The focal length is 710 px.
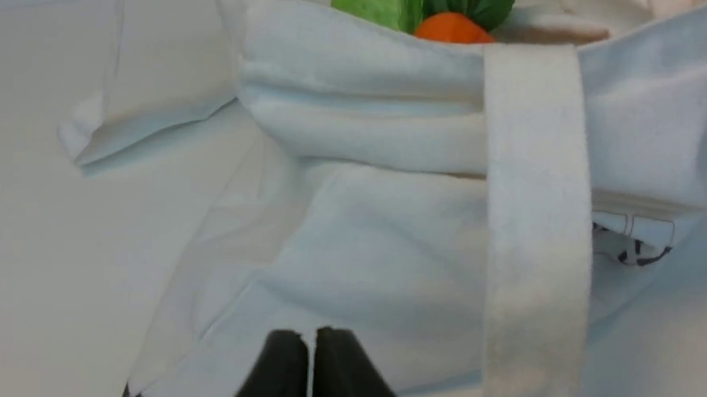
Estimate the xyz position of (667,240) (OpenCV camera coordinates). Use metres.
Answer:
(0.099, 0.013, 0.235)

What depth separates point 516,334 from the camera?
20.2cm

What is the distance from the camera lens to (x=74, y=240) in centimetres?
34.9

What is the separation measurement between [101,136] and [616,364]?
0.932ft

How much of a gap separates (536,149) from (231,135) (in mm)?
236

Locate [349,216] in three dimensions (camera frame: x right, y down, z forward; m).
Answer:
(-0.001, 0.006, 0.240)

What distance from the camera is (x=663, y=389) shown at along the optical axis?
0.253m

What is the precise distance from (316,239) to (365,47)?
2.70 inches

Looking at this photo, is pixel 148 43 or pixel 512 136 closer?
pixel 512 136

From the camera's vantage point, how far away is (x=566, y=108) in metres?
0.198

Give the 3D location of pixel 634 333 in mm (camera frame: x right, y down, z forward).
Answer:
(101, 49, 270)

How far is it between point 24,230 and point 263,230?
13.8 centimetres

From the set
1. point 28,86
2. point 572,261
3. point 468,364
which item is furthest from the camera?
point 28,86

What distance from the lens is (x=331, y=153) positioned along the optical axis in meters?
0.238

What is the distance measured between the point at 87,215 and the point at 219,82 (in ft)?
0.397

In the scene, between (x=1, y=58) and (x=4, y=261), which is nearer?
(x=4, y=261)

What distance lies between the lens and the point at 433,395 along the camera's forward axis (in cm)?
26.4

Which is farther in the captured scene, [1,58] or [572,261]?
[1,58]

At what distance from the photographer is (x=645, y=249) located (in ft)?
0.825

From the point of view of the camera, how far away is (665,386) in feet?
0.831

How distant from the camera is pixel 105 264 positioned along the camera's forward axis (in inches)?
13.17

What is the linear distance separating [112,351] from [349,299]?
11.2cm

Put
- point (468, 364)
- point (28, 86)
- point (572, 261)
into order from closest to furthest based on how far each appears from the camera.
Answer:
point (572, 261), point (468, 364), point (28, 86)
